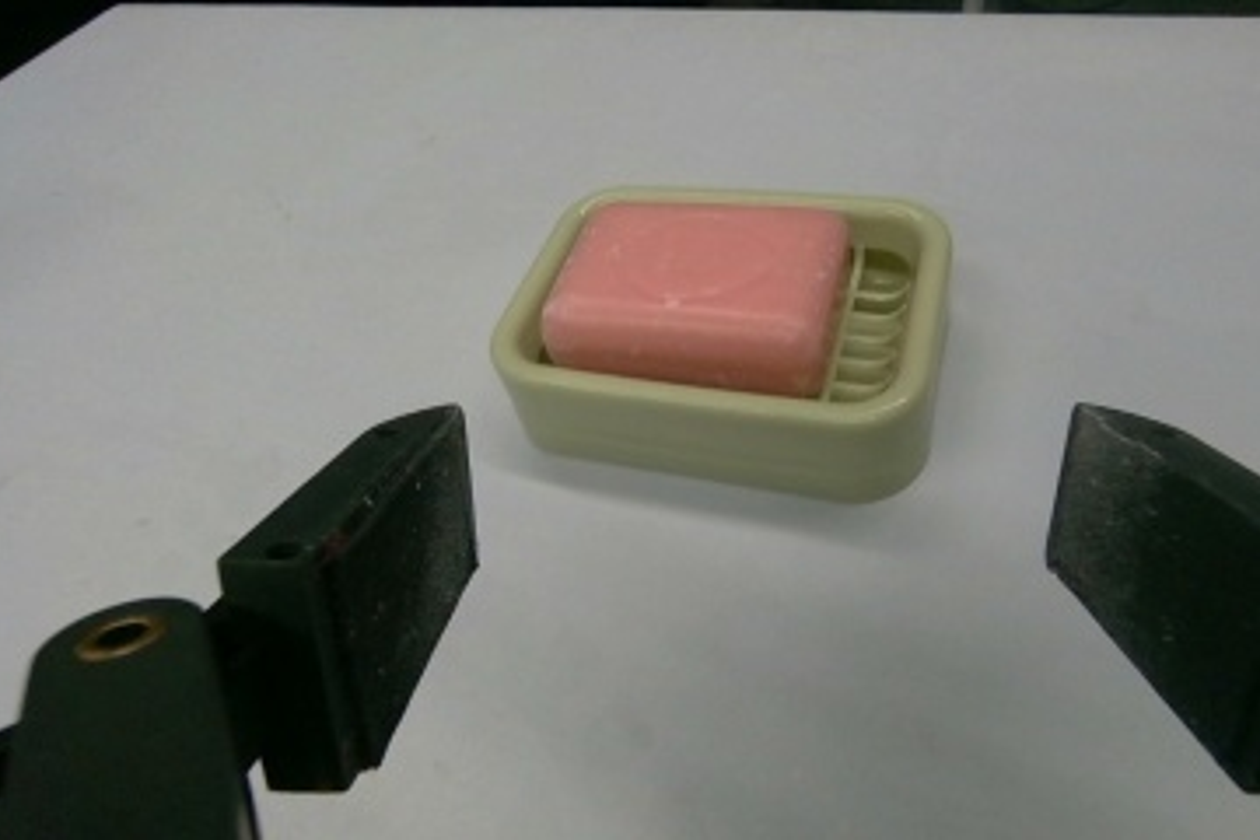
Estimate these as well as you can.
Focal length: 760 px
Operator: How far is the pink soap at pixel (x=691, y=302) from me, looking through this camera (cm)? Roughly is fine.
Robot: 19 centimeters.
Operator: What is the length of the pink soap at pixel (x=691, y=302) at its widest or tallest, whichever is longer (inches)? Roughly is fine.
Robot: 3 inches.
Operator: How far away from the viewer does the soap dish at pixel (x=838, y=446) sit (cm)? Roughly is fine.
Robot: 19 centimeters.
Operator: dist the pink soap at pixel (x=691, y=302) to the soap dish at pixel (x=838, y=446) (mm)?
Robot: 52 millimeters.
